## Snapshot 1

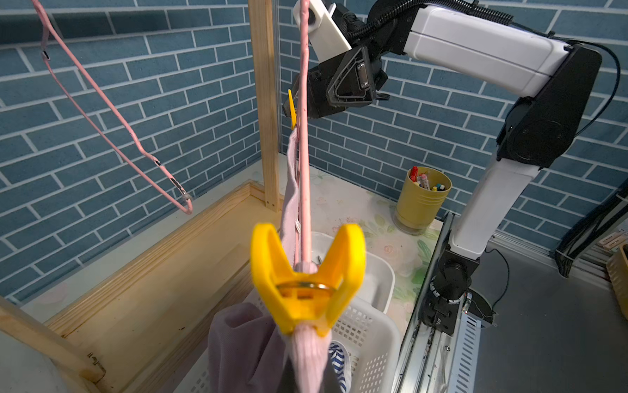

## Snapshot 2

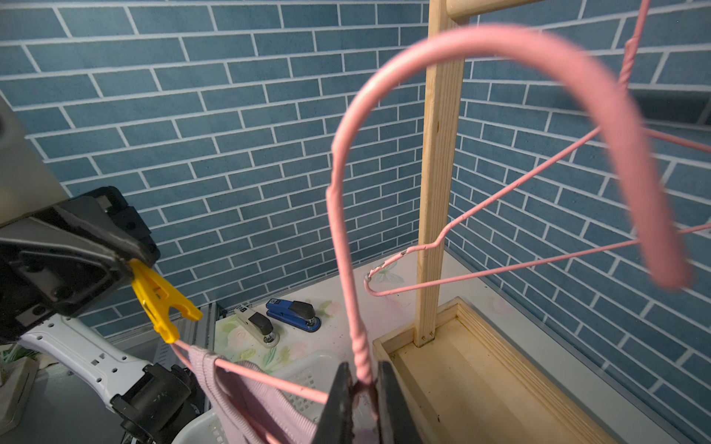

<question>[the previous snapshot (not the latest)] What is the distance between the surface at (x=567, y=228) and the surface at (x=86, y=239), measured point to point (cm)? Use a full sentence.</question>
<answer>From the surface at (x=567, y=228) to the surface at (x=86, y=239) it is 126.5 cm.</answer>
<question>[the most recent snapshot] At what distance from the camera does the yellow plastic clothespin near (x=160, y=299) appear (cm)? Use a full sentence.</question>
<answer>Measured from the camera, the yellow plastic clothespin near (x=160, y=299) is 16.9 cm away.</answer>
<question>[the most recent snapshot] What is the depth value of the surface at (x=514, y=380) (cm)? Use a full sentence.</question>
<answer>The camera is separated from the surface at (x=514, y=380) by 49.0 cm.</answer>
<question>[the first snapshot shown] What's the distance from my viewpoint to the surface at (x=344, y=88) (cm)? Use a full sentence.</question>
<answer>The photo places the surface at (x=344, y=88) at a depth of 31.9 cm.</answer>
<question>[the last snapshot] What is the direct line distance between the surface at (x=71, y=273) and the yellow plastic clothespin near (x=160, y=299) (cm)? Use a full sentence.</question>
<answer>The real-world distance between the surface at (x=71, y=273) and the yellow plastic clothespin near (x=160, y=299) is approximately 5.9 cm.</answer>
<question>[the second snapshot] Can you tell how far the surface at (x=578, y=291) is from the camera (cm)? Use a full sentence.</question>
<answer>The camera depth at the surface at (x=578, y=291) is 52.9 cm.</answer>
